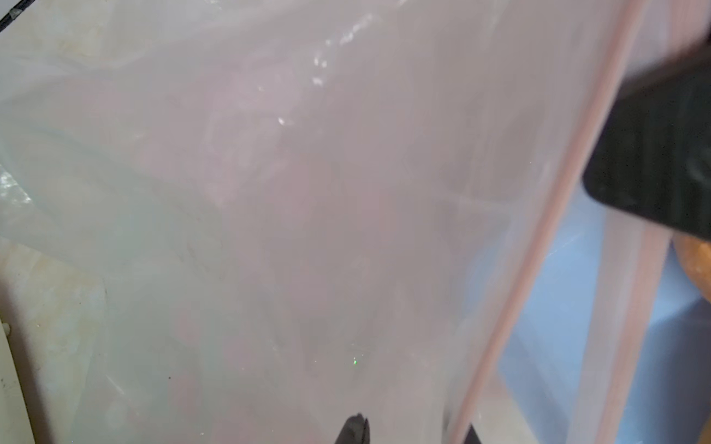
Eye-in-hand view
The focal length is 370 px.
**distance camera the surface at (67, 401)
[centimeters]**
It's 29.1 centimeters away.

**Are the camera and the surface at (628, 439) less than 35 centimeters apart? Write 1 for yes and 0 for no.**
1

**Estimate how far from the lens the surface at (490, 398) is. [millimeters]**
That's 186 millimeters.

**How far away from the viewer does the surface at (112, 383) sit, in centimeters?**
27.8 centimeters, roughly.

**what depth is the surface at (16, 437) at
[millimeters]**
I'd say 281 millimeters.

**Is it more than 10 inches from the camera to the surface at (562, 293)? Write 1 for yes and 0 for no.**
0

